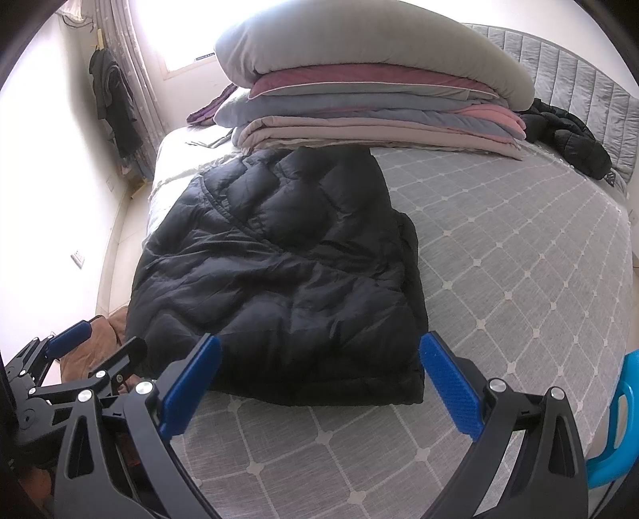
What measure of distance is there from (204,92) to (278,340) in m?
2.472

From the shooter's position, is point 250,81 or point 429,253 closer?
point 429,253

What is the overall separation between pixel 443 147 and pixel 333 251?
22.21 inches

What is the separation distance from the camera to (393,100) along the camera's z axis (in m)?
0.551

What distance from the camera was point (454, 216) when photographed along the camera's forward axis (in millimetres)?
367

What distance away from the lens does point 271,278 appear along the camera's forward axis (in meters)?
0.188

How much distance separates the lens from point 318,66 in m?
0.511

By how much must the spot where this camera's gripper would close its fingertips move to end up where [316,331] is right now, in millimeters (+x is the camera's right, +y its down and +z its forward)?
(-2, 4, 26)

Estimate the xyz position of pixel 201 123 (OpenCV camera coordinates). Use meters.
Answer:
(-0.599, -0.752, 0.998)

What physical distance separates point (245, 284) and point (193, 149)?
2.467ft

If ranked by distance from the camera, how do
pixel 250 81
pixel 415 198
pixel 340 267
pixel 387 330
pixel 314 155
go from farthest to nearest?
pixel 250 81 → pixel 415 198 → pixel 314 155 → pixel 340 267 → pixel 387 330

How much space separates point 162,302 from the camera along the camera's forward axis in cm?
17.3

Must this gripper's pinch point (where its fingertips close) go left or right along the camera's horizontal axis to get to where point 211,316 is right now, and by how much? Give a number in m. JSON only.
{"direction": "left", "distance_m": 0.081}

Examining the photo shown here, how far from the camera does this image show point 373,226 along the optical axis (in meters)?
0.224

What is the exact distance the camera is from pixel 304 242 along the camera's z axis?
222 millimetres

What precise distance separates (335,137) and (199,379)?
2.111 ft

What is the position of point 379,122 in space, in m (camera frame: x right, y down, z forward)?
(0.166, -0.399, 0.567)

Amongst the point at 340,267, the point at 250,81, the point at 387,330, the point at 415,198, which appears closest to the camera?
the point at 387,330

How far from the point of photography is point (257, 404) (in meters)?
0.179

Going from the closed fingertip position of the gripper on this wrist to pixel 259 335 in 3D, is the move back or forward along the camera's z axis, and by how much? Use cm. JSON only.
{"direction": "forward", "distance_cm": 2.6}

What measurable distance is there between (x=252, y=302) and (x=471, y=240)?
1.093ft

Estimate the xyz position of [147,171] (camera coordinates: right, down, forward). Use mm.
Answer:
(-1525, -878, 1673)

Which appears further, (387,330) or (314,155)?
(314,155)

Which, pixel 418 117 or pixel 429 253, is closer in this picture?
pixel 429 253

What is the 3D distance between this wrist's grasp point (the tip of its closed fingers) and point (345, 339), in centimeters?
3.2

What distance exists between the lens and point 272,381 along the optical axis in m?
0.154

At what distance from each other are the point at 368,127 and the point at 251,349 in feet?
2.061
